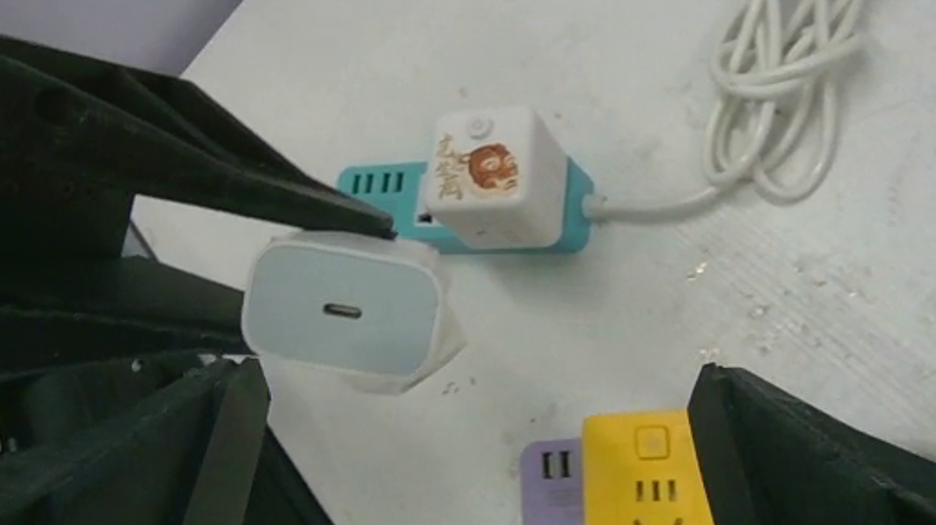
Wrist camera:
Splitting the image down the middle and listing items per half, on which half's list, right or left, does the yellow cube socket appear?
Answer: Right.
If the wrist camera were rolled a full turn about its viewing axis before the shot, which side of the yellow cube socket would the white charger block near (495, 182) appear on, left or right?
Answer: Left.
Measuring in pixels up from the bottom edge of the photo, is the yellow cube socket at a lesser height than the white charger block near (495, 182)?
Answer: Yes.
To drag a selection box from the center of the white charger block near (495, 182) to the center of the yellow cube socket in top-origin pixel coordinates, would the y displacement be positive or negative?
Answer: Positive.
